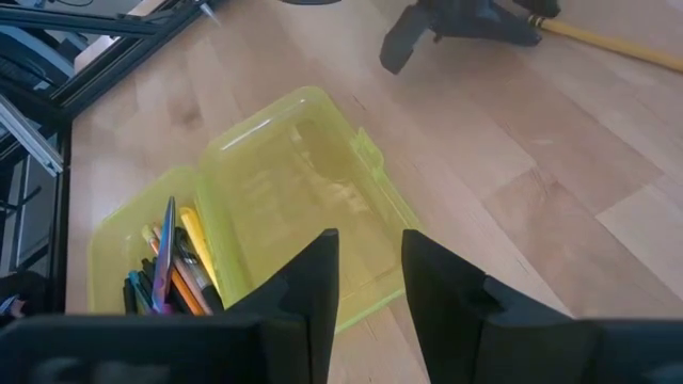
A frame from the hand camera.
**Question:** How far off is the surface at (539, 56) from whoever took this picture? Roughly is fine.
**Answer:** 0.27 m

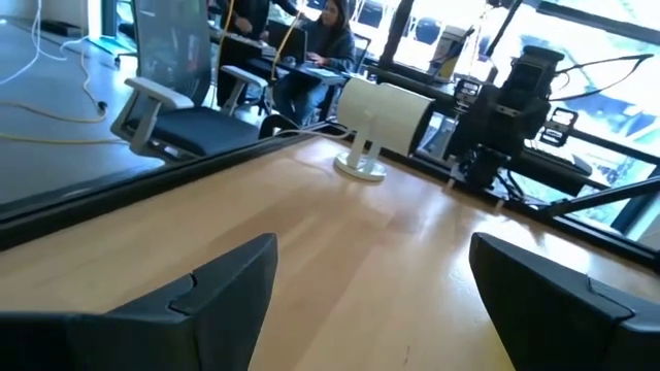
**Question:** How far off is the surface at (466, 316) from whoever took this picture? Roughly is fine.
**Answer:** 0.36 m

